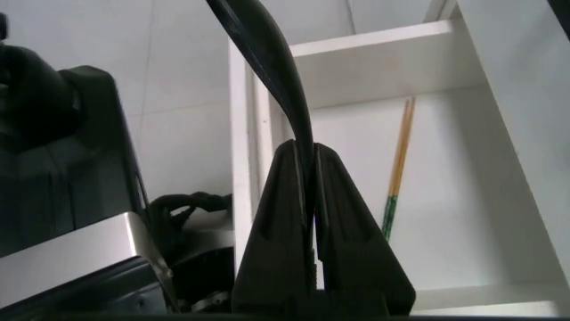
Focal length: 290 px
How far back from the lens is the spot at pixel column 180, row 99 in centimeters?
The depth is 103.8 cm.
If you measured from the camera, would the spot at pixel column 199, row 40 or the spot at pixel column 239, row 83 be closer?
The spot at pixel column 239, row 83 is nearer the lens.
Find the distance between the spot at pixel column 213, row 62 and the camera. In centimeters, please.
Somewhere near 106.4 cm.
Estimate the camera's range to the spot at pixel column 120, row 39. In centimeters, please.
Roughly 120.6 cm.
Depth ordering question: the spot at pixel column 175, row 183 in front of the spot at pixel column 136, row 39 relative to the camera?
yes
